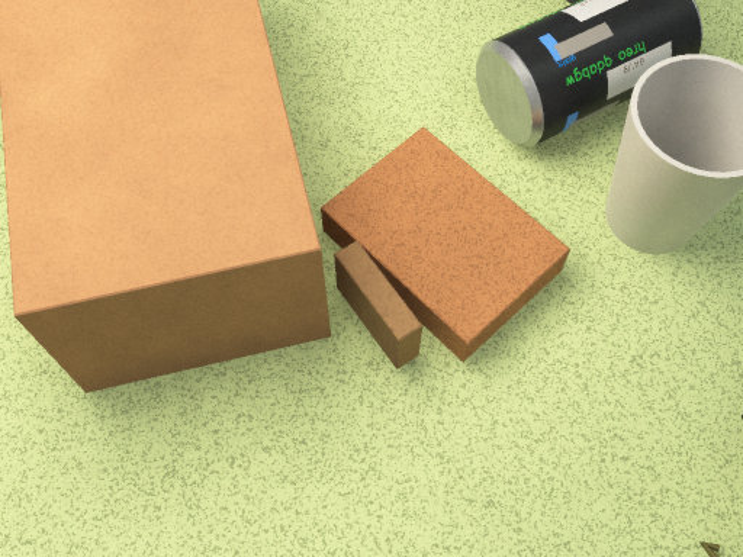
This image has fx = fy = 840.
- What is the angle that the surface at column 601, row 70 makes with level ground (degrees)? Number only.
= 48
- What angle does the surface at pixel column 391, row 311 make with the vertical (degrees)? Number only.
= 89
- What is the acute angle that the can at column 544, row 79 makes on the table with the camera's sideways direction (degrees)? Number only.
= 29
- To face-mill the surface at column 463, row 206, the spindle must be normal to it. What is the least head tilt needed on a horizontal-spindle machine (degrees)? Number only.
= 90
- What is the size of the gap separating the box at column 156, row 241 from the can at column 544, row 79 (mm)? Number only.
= 121
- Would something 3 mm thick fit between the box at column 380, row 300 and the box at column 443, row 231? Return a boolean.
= True
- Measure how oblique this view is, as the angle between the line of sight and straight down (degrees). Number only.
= 27
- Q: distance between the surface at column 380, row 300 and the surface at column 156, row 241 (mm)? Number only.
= 116
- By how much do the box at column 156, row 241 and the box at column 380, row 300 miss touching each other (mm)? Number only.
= 10
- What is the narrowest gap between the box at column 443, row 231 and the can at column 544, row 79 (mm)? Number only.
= 38
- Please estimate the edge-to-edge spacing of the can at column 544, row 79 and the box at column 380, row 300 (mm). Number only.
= 123
